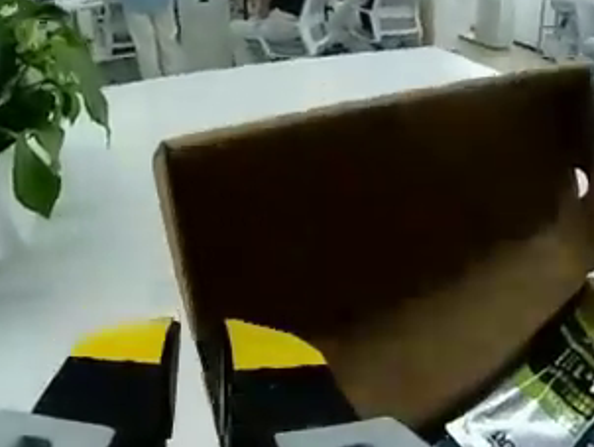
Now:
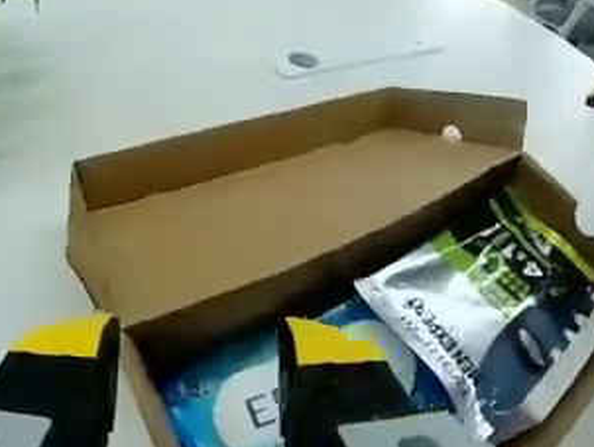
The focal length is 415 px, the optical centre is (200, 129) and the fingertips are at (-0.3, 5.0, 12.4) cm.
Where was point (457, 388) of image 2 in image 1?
out of view
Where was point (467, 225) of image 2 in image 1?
[541, 356]
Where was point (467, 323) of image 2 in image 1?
[541, 446]
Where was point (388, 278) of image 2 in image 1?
[475, 417]
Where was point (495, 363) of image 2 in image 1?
out of view
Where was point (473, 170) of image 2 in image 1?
[548, 308]
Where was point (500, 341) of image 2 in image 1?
out of view
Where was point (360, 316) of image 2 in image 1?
out of view
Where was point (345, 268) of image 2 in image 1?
[437, 413]
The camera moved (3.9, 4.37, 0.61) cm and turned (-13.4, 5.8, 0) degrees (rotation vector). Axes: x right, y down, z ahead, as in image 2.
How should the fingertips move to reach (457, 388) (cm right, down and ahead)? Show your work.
In image 1: out of view, so can't triangulate
Depth ≈ 14.0 cm
Right of the camera ≈ 12.2 cm
Down from the camera ≈ 12.3 cm
Offset = (right, down, depth) − fingertips = (12.2, 12.3, 14.0) − (-0.3, 5.0, 12.4) = (12.5, 7.3, 1.6) cm
Is that point where the fingertips would close? no
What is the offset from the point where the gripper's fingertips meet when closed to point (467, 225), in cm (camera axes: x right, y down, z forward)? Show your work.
In image 1: (541, 356)
Lens distortion: too large to triangulate
Depth ≈ 22.6 cm
Right of the camera ≈ 17.4 cm
Down from the camera ≈ 6.3 cm
Offset = (right, down, depth) − fingertips = (17.4, 6.3, 22.6) − (-0.3, 5.0, 12.4) = (17.7, 1.3, 10.2) cm
Is that point where the fingertips would close? no
